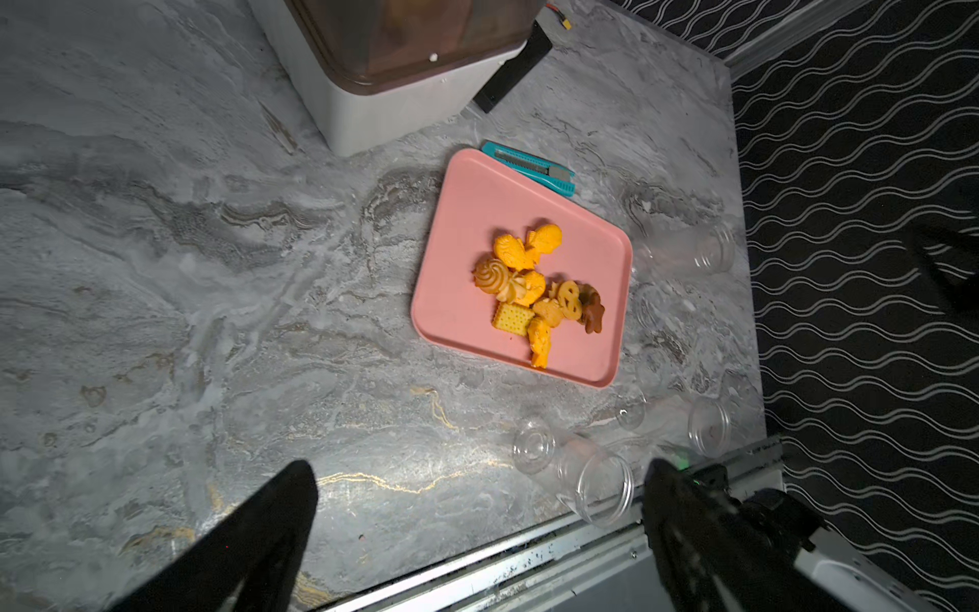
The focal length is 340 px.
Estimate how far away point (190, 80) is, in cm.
29.9
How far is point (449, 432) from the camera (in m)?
0.377
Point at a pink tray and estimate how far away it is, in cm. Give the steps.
Position in the image: (491, 202)
Edge pixels: (506, 362), (553, 192)
Size in pixels = sqrt((553 - 506)^2 + (362 - 192)^2) = 176 px
Physical size ≈ 22.0 cm
Distance from the camera = focal length * physical size / size in pixels = 340 * 22.0 / 176 = 42.5 cm
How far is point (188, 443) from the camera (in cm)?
27.7
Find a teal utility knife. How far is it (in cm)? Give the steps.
Position in the image: (552, 175)
Edge pixels: (489, 141), (574, 187)
Size in pixels = sqrt((574 - 489)^2 + (187 - 141)^2) = 97 px
Physical size ≈ 13.2 cm
Distance from the camera = focal length * physical size / size in pixels = 340 * 13.2 / 97 = 46.3 cm
